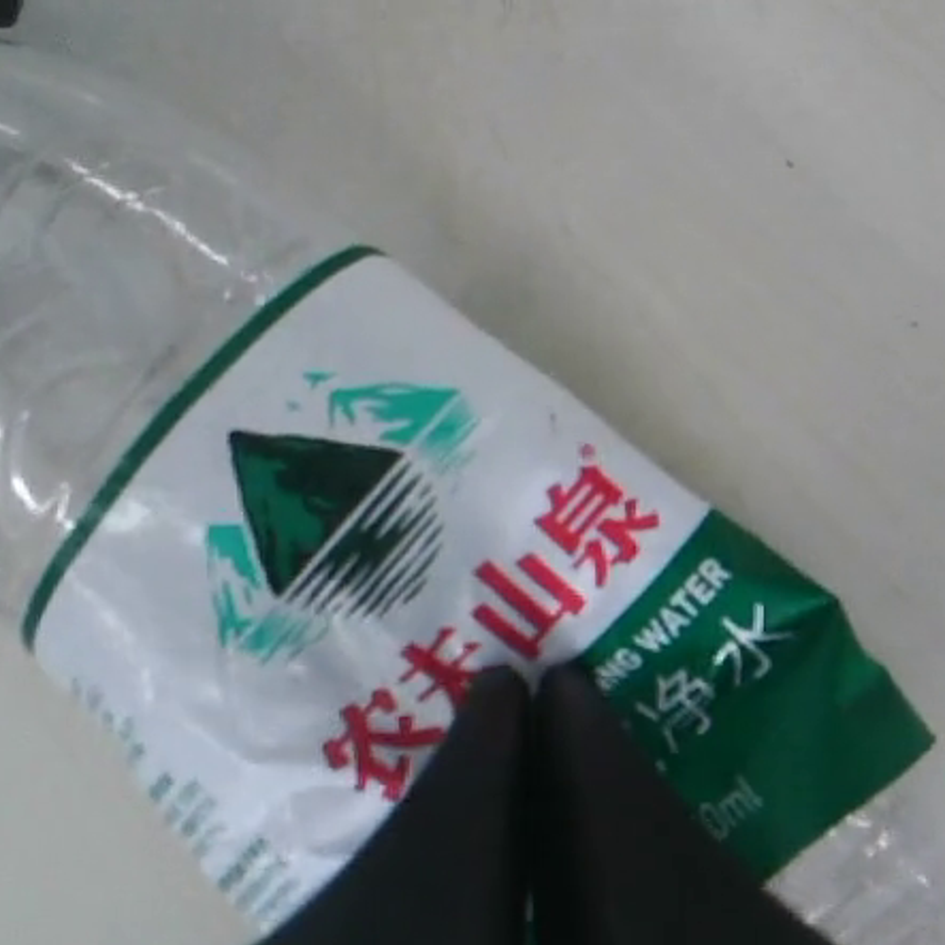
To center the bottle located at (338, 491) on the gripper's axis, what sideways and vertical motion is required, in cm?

It's 2.3 centimeters to the left and 2.7 centimeters up.

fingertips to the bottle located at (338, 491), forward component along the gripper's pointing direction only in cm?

The bottle located at (338, 491) is 1.0 centimeters ahead.

